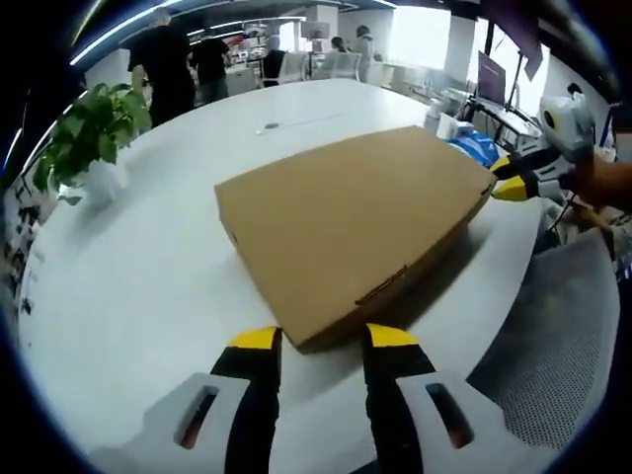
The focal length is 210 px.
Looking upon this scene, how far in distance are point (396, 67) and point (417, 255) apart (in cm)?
505.3

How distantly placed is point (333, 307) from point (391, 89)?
16.595ft

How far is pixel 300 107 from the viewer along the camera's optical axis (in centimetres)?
57.2

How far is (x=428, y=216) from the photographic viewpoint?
0.149 m

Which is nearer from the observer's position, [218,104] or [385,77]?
[218,104]

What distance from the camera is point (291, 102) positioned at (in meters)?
0.618

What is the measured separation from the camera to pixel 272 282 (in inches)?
4.51

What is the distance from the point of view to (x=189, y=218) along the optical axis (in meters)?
0.269

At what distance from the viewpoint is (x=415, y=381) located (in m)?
0.056

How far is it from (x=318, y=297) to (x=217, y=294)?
146 mm

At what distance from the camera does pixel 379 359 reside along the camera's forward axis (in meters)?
0.075

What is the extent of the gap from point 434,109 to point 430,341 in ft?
1.396

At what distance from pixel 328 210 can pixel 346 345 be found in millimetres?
122

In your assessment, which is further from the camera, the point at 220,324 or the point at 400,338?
the point at 220,324

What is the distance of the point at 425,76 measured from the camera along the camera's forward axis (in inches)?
117.97

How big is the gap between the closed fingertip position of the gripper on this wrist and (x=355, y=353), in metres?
0.078

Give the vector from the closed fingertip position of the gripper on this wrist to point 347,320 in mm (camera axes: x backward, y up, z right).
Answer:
(10, 1, 16)

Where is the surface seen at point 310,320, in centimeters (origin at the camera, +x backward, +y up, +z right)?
(-10.2, -4.4, -0.7)

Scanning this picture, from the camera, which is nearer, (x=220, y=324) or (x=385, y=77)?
(x=220, y=324)

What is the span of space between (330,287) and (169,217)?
0.305 metres

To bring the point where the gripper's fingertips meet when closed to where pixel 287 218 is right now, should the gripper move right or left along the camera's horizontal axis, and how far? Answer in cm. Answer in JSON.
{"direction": "left", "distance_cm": 2.2}

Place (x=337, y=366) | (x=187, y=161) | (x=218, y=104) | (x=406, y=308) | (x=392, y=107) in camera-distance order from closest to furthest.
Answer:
(x=337, y=366) < (x=406, y=308) < (x=187, y=161) < (x=392, y=107) < (x=218, y=104)

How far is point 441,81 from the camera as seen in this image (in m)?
2.804

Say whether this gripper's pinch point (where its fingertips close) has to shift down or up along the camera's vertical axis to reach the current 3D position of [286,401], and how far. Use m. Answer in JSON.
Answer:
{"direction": "down", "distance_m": 0.094}

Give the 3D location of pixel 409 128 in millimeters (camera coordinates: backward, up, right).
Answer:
(-250, 151, 121)

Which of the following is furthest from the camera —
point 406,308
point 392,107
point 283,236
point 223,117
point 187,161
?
point 392,107

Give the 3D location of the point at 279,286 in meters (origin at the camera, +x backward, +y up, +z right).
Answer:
(-0.113, -0.029, -0.025)
